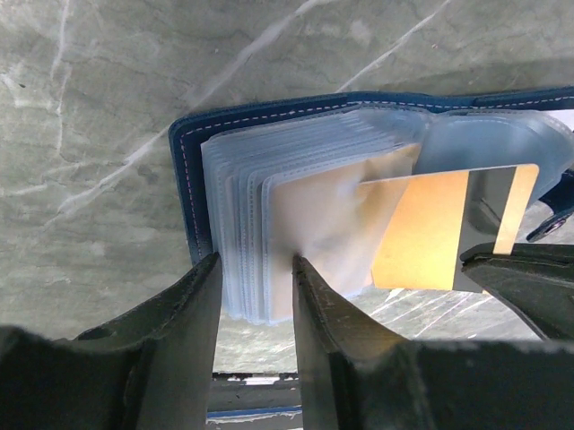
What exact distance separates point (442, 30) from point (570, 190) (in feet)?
0.324

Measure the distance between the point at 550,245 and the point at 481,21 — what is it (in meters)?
0.088

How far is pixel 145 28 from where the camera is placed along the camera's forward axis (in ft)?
0.312

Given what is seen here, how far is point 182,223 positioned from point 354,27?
0.091m

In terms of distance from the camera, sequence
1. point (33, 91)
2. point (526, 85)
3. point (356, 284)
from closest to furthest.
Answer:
point (33, 91), point (526, 85), point (356, 284)

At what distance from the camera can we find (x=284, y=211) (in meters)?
0.124

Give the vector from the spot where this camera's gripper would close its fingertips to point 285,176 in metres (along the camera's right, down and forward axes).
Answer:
(0.011, -0.030, -0.036)

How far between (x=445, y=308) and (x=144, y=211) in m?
0.246

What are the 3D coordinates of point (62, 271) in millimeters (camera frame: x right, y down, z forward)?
(-88, 22, 148)

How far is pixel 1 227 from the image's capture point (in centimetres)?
12.4

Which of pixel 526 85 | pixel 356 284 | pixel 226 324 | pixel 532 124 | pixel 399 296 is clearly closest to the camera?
pixel 532 124

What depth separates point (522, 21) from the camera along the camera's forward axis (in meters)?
0.128

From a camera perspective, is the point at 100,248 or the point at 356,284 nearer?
the point at 100,248

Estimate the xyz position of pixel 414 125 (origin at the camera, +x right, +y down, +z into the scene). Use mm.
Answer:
(42, -29, 129)

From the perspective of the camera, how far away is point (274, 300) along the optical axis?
163 millimetres

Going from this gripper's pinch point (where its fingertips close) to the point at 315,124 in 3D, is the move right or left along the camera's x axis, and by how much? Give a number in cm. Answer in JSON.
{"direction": "right", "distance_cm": 2.0}

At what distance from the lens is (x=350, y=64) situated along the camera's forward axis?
120 mm

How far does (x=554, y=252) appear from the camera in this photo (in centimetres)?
14.8

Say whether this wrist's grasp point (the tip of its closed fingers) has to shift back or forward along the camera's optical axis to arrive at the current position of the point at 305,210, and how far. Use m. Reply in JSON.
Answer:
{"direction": "back", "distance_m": 0.022}

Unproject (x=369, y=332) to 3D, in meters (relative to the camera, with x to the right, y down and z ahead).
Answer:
(0.016, 0.023, 0.077)

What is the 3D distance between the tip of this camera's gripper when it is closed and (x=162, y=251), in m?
0.040

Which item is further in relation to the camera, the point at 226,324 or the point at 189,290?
the point at 226,324

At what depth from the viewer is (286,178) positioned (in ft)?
0.372

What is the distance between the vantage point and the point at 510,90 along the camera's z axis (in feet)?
0.490

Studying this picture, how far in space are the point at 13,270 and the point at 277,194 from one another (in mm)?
106

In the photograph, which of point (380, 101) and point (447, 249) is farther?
point (447, 249)

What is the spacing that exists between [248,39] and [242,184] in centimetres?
4.0
